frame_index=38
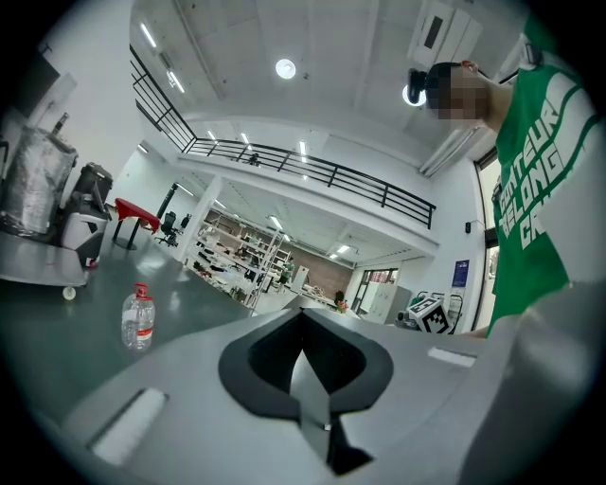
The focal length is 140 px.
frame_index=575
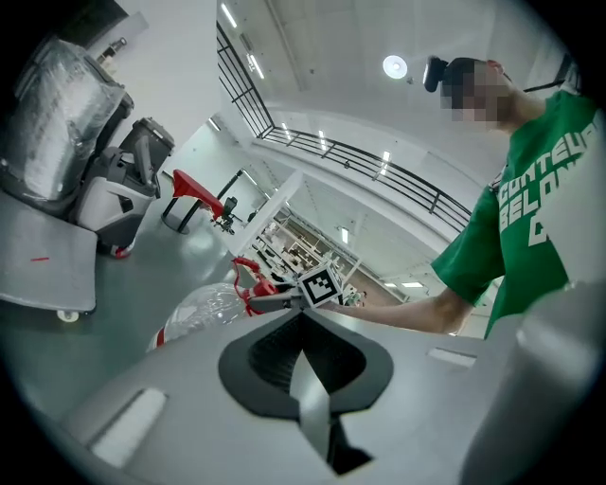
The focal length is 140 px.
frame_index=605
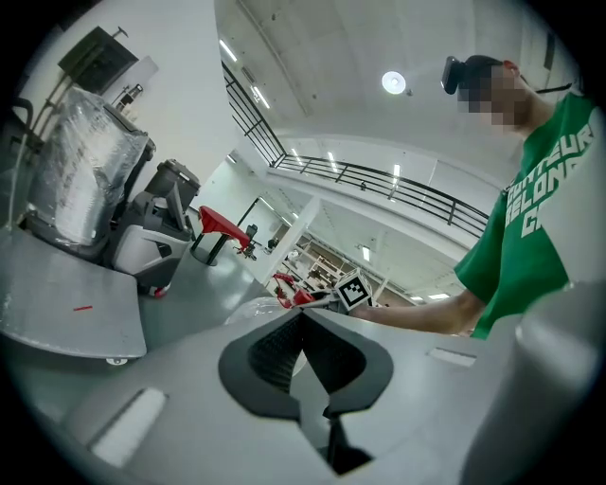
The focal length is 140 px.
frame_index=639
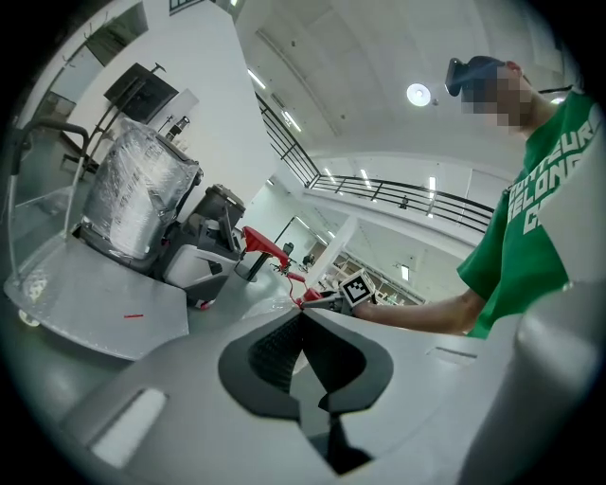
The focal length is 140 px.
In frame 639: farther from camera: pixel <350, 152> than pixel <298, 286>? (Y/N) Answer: Y.
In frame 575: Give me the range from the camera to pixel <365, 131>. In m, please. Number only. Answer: 4.62
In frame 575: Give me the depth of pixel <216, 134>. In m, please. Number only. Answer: 3.88
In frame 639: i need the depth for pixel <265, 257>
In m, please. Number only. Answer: 2.52
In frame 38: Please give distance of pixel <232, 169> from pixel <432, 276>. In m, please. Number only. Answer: 5.20
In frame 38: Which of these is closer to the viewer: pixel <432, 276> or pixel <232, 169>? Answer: pixel <432, 276>
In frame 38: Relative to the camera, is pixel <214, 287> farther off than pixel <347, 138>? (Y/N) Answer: N.
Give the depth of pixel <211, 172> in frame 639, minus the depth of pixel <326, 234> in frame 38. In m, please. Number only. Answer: -3.06
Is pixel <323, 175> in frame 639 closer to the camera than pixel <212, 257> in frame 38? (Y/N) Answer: N.
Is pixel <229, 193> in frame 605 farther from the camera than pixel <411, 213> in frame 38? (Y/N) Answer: Y.
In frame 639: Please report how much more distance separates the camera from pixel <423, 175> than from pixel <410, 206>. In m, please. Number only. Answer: 1.70
